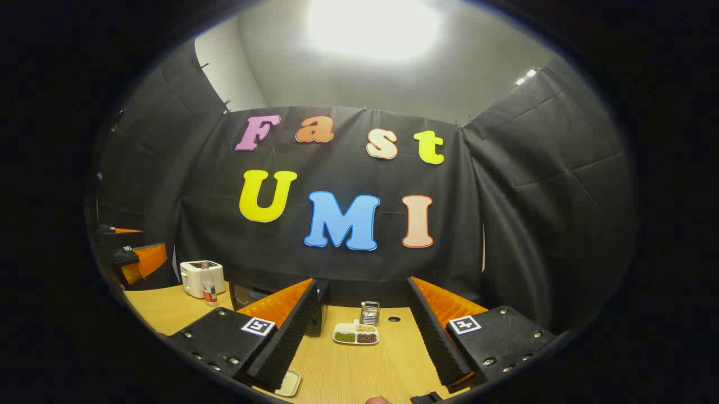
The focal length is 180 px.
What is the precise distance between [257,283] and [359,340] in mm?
582

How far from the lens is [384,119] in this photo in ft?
3.505

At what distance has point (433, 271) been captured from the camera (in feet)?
2.770

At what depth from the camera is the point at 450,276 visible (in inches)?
33.43

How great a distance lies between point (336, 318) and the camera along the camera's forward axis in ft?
2.022

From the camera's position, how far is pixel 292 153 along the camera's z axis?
892 millimetres

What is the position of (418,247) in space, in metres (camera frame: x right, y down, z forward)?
(0.291, 0.238, 0.861)

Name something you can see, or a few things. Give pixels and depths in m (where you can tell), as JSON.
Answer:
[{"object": "wire holder", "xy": [369, 312]}, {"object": "tray", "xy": [289, 383]}, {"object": "small bottle", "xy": [209, 289]}, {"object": "oven", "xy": [245, 295], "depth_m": 0.423}]

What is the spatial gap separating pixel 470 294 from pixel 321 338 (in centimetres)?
87.4

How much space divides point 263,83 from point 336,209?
261.0 centimetres

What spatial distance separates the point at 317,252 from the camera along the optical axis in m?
0.793

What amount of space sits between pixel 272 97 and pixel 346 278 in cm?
288.7

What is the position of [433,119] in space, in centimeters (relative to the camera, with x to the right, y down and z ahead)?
(56.5, -76.5, 115.9)

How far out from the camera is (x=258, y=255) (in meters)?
0.751

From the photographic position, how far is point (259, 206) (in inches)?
31.48
